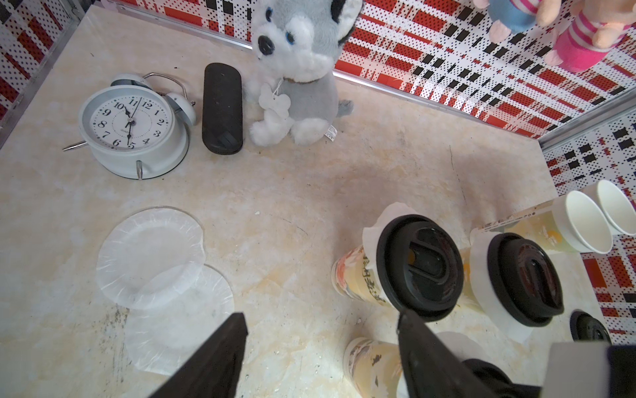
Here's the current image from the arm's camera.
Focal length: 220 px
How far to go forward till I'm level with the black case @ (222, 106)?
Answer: ~31.6 cm
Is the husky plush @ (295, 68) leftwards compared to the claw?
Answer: yes
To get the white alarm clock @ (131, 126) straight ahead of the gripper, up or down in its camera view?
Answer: up
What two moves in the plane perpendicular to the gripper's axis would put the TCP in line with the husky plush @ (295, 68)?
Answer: 3.1 cm to the left, then 9.5 cm up
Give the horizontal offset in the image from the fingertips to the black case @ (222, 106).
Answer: 15.7 cm to the left
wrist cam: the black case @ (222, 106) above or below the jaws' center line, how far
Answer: 4.6 cm up
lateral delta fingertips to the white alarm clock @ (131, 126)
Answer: 25.3 cm to the left
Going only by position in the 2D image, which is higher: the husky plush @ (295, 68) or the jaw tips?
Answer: the husky plush @ (295, 68)
